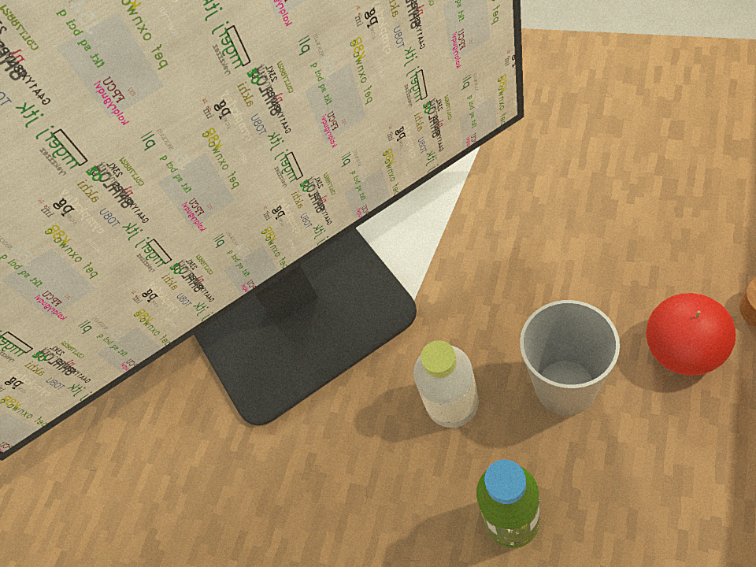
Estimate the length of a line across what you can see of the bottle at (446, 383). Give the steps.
Physical span ≈ 5.0 cm
Edges: (419, 392), (472, 375)
Span in pixels = sqrt((472 - 419)^2 + (392 - 375)^2) = 56 px
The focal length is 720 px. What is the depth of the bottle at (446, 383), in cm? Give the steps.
Depth = focal length * physical span / span in pixels = 720 * 5.0 / 56 = 64.3 cm
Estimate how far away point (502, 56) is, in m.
0.67
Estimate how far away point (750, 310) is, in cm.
69.0
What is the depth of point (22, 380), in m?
0.62
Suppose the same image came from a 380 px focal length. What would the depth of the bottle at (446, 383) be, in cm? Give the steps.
Depth = focal length * physical span / span in pixels = 380 * 5.0 / 56 = 33.9 cm
